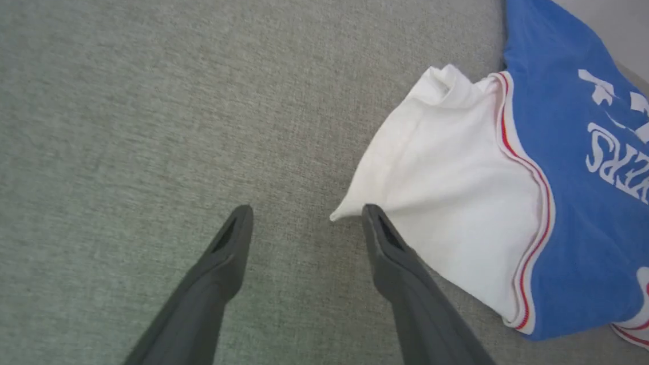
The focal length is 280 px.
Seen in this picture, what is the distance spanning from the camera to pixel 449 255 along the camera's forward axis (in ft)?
0.520

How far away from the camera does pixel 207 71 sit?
0.447 feet

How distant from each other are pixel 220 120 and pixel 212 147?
0.014m

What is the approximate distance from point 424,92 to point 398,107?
0.084 feet

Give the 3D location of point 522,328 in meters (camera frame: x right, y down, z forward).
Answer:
(0.110, 0.081, 0.158)

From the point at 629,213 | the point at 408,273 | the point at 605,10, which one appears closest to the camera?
the point at 408,273

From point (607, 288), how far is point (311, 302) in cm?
20.4

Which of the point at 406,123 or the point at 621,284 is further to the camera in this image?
the point at 621,284

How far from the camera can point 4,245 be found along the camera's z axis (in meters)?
0.099

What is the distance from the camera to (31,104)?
0.109 m

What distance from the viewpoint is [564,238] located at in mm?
182

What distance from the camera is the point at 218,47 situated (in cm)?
14.2

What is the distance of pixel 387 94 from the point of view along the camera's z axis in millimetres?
170

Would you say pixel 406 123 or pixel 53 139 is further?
pixel 406 123

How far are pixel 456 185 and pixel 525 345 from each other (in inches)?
4.05

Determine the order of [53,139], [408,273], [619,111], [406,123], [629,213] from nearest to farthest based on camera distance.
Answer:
1. [408,273]
2. [53,139]
3. [406,123]
4. [629,213]
5. [619,111]

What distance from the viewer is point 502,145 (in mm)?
182

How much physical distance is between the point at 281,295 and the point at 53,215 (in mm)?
97

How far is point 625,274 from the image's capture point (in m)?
0.190

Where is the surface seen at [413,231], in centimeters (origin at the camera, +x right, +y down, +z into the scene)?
(4.8, 2.7, 15.4)

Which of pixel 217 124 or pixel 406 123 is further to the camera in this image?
pixel 406 123

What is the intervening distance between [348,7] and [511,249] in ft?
0.596

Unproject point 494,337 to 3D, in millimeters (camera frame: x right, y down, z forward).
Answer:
(95, 87, 160)
